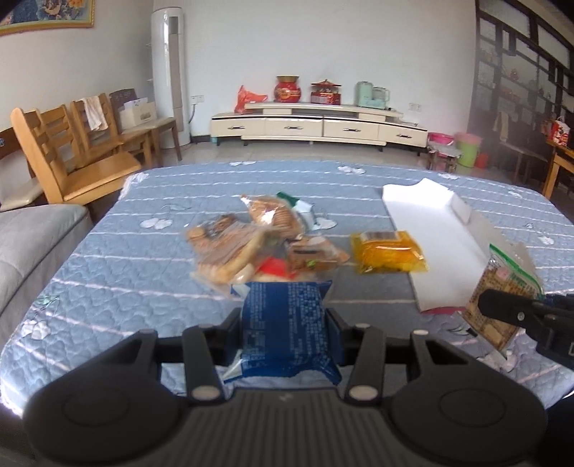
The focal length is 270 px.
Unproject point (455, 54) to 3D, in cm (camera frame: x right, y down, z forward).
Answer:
(173.2, -203.8, 178.7)

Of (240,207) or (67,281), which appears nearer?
(67,281)

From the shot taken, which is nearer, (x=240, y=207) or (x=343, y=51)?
(x=240, y=207)

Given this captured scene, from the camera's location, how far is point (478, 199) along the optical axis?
0.518 m

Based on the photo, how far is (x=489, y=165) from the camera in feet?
7.594

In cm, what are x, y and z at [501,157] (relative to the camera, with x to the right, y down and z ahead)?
(251.3, -111.2, 226.2)

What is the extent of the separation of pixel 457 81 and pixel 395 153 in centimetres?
115.2

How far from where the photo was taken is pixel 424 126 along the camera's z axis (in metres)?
2.337

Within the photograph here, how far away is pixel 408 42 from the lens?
183.5 centimetres

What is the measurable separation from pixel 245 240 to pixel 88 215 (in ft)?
2.300

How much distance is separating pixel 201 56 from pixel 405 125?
214.8cm

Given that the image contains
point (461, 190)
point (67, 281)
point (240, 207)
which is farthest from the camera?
point (461, 190)

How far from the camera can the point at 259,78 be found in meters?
2.253

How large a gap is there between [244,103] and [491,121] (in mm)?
2741

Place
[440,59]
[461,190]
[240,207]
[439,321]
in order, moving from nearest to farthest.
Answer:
[439,321] → [240,207] → [461,190] → [440,59]

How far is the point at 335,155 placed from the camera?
2.231 m

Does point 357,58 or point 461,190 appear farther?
point 357,58

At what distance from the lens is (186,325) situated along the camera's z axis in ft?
0.828

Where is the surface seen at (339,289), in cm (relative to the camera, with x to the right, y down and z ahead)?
(6.0, 4.0, 29.7)

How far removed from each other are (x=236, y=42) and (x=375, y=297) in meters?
2.780

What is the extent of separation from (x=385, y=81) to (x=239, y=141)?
1.618 meters

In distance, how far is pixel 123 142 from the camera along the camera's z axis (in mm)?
1442

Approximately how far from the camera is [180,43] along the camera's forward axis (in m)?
1.928
